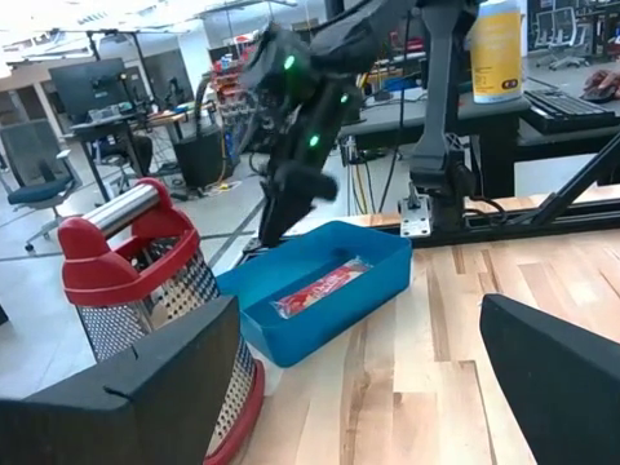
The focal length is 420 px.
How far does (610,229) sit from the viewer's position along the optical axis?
0.62 m

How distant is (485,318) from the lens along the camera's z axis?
103 mm

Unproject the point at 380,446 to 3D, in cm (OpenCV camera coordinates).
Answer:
(6.4, 19.5, 37.5)

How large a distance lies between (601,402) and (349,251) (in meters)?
0.63

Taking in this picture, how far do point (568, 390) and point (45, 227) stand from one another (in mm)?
5112

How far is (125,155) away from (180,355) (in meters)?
4.11

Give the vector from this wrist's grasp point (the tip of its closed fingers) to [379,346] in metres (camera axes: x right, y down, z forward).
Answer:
(0.070, 0.118, 0.392)

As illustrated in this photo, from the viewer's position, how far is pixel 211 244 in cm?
317.5

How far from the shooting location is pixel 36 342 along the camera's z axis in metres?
2.60

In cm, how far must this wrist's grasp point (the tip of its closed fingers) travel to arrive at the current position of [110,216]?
28.6

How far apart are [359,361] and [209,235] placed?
9.796 feet

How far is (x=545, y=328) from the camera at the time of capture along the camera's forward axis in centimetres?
8.1

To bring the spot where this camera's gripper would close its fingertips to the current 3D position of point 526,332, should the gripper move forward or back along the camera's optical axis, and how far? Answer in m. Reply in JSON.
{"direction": "back", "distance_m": 0.025}

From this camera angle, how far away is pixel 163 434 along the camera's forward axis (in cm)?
6.8

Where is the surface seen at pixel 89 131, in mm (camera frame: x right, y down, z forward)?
(-1859, -857, 3586)

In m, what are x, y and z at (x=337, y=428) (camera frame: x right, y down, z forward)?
(0.027, 0.191, 0.404)

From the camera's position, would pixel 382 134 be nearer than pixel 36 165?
Yes

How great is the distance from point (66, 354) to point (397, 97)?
2.28 metres

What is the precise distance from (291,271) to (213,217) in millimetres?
3144

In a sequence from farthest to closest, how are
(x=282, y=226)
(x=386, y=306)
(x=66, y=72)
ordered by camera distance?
(x=66, y=72) > (x=386, y=306) > (x=282, y=226)

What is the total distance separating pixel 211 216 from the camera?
3788 millimetres

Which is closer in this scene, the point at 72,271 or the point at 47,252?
the point at 72,271

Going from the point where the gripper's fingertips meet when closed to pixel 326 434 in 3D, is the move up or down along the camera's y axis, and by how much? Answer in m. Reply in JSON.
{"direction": "down", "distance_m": 0.175}

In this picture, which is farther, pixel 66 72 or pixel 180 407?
pixel 66 72

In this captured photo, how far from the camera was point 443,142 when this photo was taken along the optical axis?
62.6 cm

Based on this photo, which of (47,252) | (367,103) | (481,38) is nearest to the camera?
(481,38)

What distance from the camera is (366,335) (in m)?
0.53
